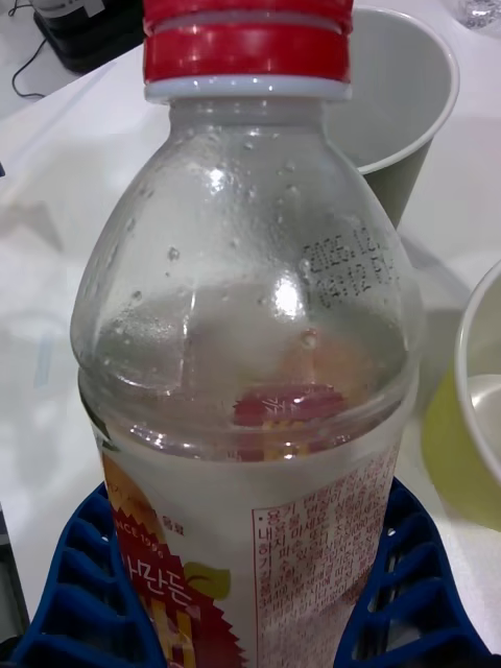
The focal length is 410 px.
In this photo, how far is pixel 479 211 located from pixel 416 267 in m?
0.117

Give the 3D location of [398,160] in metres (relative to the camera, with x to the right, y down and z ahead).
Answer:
(0.109, -0.128, 0.293)

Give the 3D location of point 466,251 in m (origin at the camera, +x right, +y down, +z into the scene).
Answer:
(0.270, -0.106, 0.499)

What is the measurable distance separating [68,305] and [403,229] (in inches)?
18.24

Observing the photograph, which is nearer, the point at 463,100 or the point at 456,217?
the point at 456,217

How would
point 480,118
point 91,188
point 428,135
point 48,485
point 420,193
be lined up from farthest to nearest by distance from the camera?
1. point 91,188
2. point 480,118
3. point 420,193
4. point 48,485
5. point 428,135

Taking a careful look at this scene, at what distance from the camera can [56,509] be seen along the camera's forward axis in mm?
457

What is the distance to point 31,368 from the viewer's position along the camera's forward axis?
53.8 centimetres

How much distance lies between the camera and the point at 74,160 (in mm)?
687

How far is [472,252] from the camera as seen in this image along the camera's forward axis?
0.497 meters

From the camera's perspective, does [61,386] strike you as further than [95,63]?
No

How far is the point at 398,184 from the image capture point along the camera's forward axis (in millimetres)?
330

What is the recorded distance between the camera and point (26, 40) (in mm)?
2239

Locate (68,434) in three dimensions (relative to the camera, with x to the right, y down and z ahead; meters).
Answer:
(-0.215, 0.118, 0.493)

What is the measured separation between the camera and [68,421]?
50.0cm

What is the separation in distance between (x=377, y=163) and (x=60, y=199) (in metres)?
0.545

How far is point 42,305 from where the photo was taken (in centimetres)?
57.9

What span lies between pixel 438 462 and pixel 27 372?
0.495m

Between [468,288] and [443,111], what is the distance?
0.789 ft

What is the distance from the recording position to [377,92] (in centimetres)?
38.9

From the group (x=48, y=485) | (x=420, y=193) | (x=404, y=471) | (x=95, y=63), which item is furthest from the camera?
(x=95, y=63)

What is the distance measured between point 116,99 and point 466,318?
74.0 cm

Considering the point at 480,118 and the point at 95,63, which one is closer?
the point at 480,118
